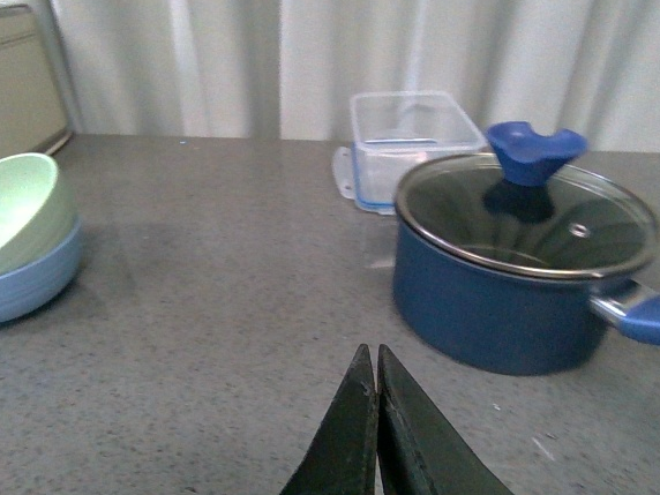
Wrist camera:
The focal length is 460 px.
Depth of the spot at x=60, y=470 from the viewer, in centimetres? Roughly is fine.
24
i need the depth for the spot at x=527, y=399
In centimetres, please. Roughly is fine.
28
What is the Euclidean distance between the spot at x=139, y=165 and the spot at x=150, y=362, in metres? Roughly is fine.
0.37
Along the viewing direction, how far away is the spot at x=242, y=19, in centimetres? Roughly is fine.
60
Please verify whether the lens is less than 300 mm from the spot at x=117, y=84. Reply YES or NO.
NO
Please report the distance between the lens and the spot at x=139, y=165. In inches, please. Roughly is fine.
23
